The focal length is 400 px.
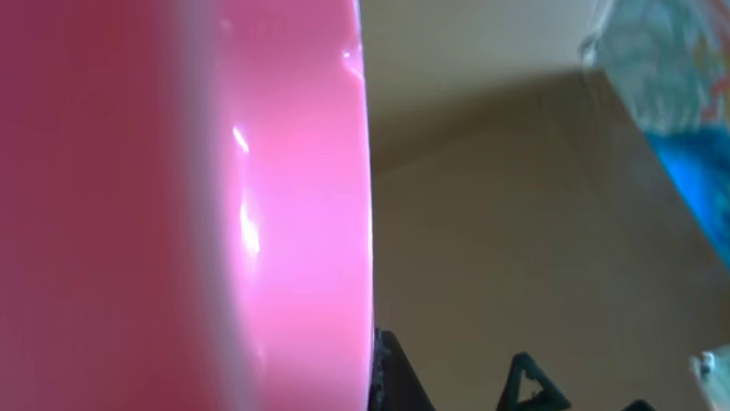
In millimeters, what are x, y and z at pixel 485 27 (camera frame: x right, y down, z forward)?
(200, -294, 650)

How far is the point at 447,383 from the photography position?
0.835 metres

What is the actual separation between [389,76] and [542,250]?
0.486 m

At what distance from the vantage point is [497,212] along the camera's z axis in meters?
0.877

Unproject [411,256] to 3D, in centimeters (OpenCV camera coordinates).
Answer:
(10.6, 11.8, 90.8)

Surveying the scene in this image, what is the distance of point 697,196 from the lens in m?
2.120

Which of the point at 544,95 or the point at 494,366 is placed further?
the point at 544,95

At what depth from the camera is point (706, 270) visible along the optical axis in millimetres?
745

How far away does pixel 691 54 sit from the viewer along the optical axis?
7.285ft

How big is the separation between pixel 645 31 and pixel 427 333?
250.7 centimetres

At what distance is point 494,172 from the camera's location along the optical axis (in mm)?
900

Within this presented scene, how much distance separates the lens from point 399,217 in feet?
3.076

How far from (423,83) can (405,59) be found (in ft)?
0.286

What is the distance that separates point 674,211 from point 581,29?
15.98 inches

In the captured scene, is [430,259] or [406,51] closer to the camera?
[406,51]

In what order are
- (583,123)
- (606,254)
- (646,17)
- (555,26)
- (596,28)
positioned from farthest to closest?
(646,17) > (583,123) > (606,254) > (596,28) > (555,26)

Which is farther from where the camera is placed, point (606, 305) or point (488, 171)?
point (488, 171)

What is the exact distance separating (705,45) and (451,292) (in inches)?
96.92

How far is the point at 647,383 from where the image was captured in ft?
2.415

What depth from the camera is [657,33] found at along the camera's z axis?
7.561 ft

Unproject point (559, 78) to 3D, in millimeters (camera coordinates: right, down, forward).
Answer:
(435, -283, 872)

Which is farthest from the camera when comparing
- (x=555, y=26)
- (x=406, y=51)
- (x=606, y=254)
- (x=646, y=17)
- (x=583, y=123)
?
(x=646, y=17)

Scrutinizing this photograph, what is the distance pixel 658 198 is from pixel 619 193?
0.234ft
